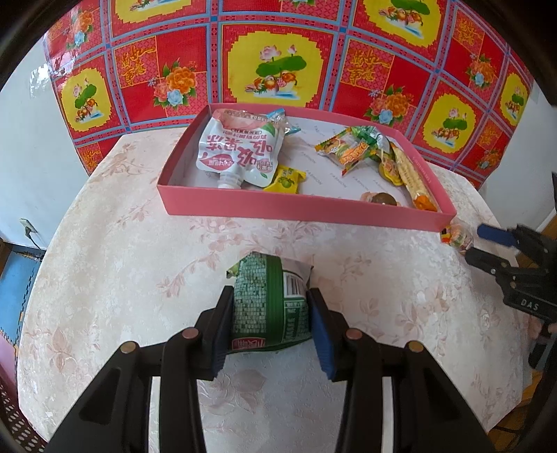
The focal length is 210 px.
Q1. Along the viewing direction, how far away is the yellow candy @ <285, 179>?
A1. 16.6 cm.

Q2. Along the viewing direction, how far away is the pink tray @ <296, 209>?
A2. 15.6 cm.

Q3. Along the viewing direction, how far away is the green snack packet @ <270, 301>?
A3. 9.7 cm.

Q4. Along the viewing direction, how far away is the white drink pouch @ <237, 153>?
A4. 16.2 cm.

Q5. Along the viewing direction, how far away is the pale floral cloth @ <122, 261>?
A5. 13.4 cm.

Q6. Along the viewing direction, how far away is the point at <191, 136>?
A6. 19.8 cm.

